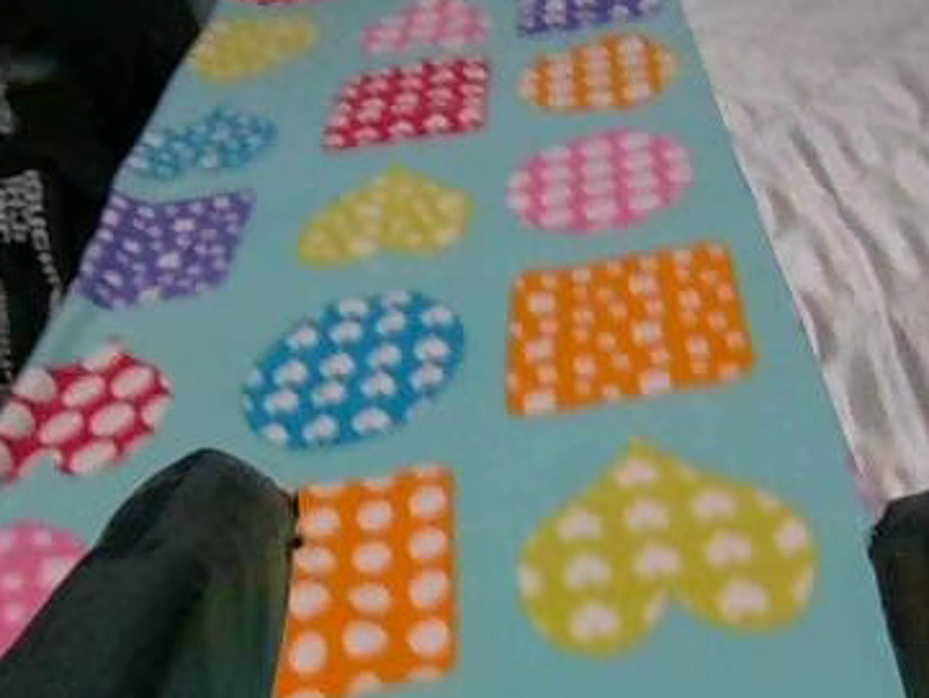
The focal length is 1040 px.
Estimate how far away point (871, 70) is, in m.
0.783
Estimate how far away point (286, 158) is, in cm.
84.5
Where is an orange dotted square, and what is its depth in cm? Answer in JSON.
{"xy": [639, 323], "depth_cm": 60.5}
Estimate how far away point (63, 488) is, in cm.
58.9
